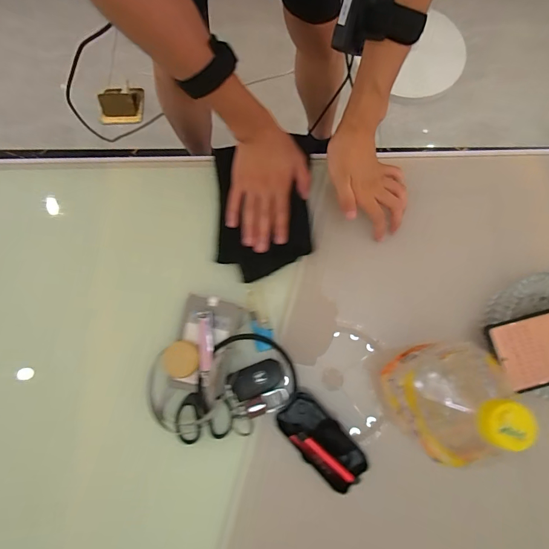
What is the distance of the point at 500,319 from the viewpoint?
15.07 inches

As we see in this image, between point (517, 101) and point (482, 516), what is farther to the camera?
point (482, 516)

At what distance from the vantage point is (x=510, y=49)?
3.609 ft

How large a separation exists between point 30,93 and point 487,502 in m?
2.320

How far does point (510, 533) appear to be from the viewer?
140.6 centimetres

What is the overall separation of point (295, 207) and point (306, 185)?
0.118ft

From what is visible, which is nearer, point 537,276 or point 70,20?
point 537,276

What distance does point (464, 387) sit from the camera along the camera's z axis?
30.9cm

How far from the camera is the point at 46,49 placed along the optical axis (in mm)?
1119

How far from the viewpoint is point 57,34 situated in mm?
1130

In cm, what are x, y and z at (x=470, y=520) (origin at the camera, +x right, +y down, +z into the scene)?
(82.4, 102.4, 137.3)

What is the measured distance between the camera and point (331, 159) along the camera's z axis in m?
0.393

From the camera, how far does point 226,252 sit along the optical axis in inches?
17.97

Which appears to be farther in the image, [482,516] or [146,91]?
[482,516]

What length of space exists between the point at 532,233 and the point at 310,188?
48.34 inches

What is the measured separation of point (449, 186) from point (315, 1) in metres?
1.119

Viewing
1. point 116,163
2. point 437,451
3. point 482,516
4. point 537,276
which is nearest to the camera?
point 437,451

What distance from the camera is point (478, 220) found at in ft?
4.451

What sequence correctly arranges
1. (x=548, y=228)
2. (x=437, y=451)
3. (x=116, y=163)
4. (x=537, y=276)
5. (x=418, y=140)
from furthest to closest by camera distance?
(x=548, y=228) → (x=418, y=140) → (x=116, y=163) → (x=537, y=276) → (x=437, y=451)

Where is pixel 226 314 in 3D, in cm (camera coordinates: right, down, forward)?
(-5.5, 4.8, 42.7)

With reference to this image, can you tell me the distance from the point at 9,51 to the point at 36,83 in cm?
13.3

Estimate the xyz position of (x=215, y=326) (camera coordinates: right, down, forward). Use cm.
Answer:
(-6.7, 6.1, 42.5)

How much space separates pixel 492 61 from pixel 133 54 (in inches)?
44.12
